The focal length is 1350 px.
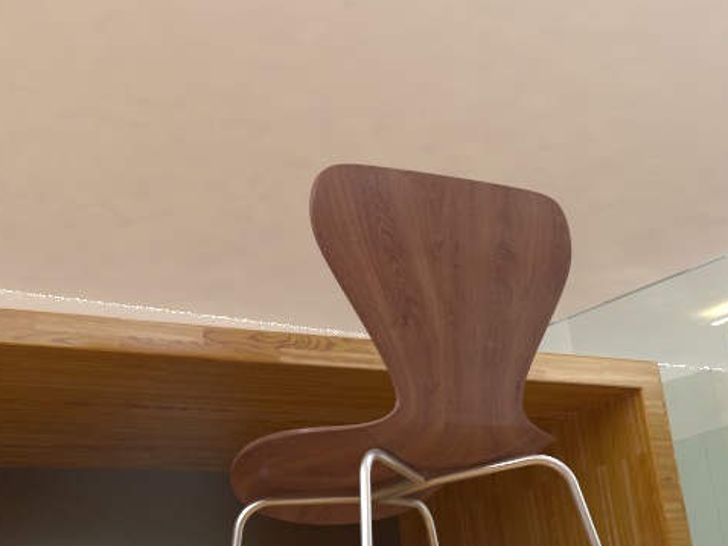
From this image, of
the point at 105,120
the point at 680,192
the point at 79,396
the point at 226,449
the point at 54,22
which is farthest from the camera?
the point at 680,192

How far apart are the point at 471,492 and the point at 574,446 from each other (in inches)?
11.9

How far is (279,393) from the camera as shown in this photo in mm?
2064

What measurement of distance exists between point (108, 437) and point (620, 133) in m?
5.34

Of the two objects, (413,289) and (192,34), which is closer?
(413,289)

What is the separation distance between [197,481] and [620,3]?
402 centimetres

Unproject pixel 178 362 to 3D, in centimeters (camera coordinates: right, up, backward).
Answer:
(-25, -12, -184)

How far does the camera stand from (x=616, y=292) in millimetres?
9476

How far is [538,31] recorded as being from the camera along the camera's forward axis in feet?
20.2

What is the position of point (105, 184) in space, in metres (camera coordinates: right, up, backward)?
(-1.41, 0.48, -7.27)

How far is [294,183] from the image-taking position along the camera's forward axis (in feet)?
24.6

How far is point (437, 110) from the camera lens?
6.84 meters

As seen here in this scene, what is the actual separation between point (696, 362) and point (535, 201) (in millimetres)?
747

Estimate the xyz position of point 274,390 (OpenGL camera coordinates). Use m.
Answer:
(-0.14, -0.18, -2.04)

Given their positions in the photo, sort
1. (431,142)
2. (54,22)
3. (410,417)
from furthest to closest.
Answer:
(431,142) > (54,22) > (410,417)

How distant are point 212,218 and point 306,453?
6.32m

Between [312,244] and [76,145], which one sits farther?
[312,244]

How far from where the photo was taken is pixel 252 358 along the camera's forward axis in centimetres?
188

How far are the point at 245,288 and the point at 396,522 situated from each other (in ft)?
20.2

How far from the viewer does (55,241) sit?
7.88 m

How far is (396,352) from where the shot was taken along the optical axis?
1.56 metres

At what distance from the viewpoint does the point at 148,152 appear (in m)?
6.98

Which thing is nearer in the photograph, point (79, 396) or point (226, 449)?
point (79, 396)
